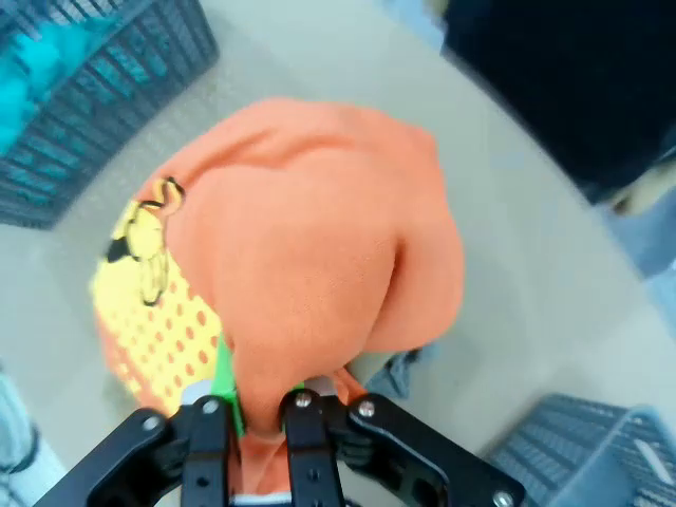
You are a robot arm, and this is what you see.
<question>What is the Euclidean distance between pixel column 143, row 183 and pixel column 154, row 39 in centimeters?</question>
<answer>13.9 centimeters</answer>
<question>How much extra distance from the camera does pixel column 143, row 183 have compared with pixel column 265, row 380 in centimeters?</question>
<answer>23.0 centimeters</answer>
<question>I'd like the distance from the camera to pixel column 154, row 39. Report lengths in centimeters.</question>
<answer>25.9 centimeters</answer>
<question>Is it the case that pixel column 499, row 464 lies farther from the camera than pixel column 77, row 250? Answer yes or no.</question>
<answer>no</answer>
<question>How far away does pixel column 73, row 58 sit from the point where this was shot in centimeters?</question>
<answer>28.7 centimeters</answer>
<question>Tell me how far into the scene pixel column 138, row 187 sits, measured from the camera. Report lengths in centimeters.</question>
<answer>33.7 centimeters</answer>
